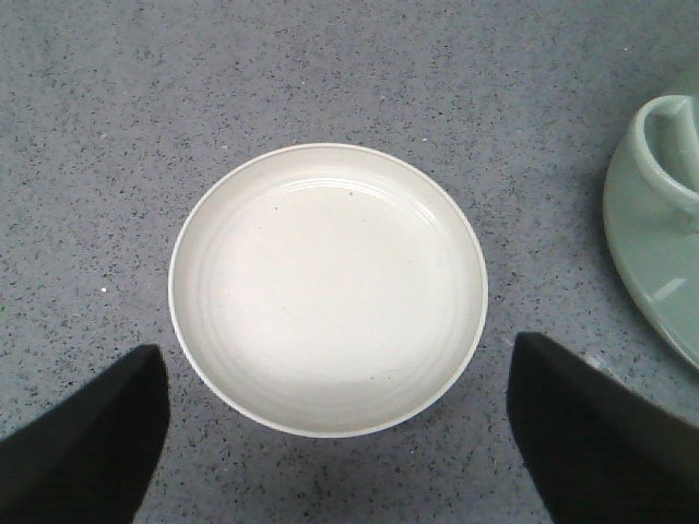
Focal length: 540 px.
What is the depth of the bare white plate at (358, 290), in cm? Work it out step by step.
True size ≈ 19.0 cm
Edges: (169, 290), (486, 290)
Size in pixels = 486 − 169 = 317 px
Depth = focal length × true size ÷ size in pixels = 540 × 19.0 ÷ 317 = 32.4 cm
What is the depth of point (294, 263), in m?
0.353
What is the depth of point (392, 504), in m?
0.299
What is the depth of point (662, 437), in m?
0.078
